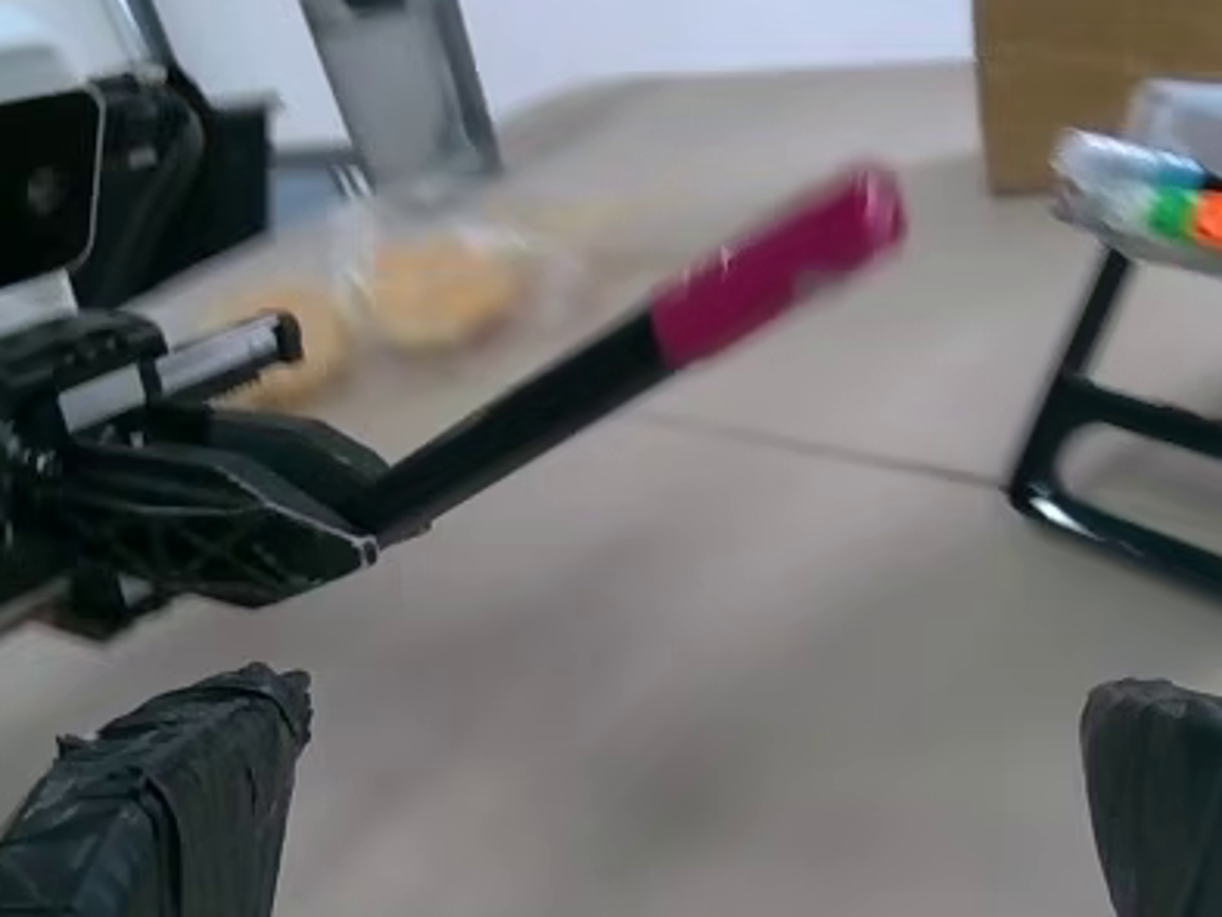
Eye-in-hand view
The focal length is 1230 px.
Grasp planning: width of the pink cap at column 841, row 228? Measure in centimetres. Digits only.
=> 1.1
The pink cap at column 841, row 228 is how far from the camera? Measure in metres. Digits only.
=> 0.177
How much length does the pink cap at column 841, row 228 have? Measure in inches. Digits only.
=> 1.6
